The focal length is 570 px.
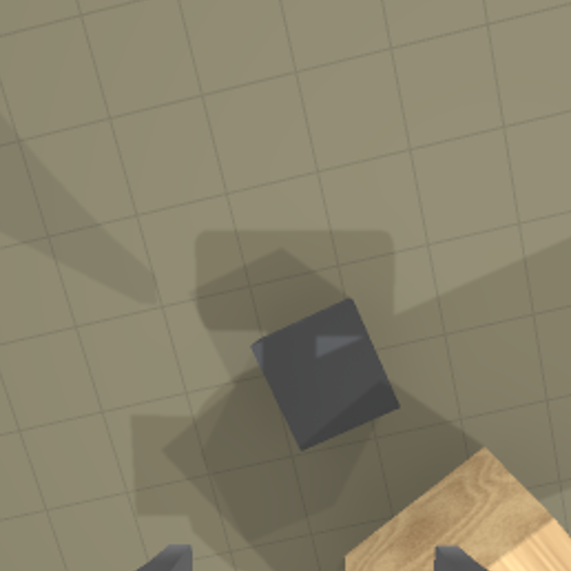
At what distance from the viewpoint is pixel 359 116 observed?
17.4 centimetres

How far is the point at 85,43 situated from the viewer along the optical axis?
0.179 metres

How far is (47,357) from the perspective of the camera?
0.592 feet

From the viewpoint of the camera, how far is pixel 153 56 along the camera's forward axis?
0.178 meters

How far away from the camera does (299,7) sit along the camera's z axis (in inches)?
6.90

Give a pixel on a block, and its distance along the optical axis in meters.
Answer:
[326,375], 0.154 meters

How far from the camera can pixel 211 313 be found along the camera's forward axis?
6.97 inches

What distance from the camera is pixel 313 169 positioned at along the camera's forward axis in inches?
6.89
